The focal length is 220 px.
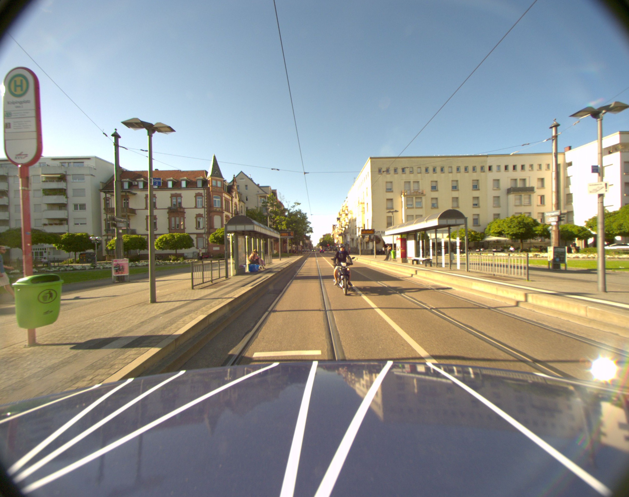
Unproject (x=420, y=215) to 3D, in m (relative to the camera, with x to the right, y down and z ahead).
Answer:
(19.45, -6.62, 41.04)

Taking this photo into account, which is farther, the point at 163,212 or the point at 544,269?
the point at 163,212

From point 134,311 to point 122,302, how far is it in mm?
2186

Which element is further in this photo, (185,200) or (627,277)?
(185,200)

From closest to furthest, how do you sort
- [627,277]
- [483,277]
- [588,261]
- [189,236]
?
[483,277] < [627,277] < [588,261] < [189,236]

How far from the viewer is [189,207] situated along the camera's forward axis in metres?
42.2

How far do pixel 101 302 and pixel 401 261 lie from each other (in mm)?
16911

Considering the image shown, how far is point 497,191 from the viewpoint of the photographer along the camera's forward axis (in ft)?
136

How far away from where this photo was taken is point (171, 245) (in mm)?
34359

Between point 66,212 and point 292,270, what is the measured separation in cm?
5208

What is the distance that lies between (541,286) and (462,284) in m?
2.48

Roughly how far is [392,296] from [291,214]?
3777cm

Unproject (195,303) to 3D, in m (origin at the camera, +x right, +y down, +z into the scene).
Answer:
(-3.21, 1.41, 5.89)

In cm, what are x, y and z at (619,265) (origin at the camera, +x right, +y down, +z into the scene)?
(1845, 88, 1342)

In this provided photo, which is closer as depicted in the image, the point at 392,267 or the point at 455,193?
the point at 392,267

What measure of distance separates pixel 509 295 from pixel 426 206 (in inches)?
1586

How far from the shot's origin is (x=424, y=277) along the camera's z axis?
10.3m

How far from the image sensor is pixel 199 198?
42.4m

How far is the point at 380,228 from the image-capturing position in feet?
137

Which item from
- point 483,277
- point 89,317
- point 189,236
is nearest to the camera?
point 89,317

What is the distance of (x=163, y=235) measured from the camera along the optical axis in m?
35.6

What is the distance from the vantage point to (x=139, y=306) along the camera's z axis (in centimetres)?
607

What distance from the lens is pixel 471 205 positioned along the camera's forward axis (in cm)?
4163
